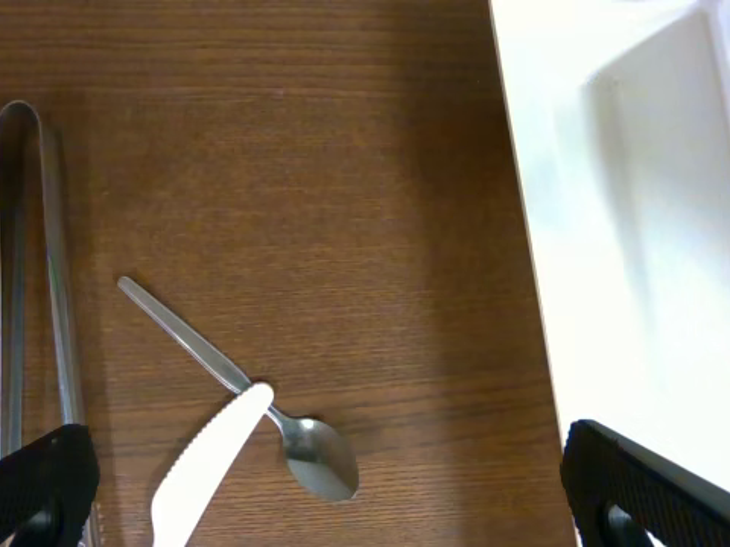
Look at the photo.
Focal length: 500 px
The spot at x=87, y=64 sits 227 mm from the camera.
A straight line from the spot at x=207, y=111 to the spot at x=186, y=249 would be 68 mm long.
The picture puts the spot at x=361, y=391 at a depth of 228 mm.
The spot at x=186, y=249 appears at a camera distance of 224 mm.
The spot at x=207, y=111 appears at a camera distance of 232 mm.
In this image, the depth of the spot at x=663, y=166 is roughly 233 mm.
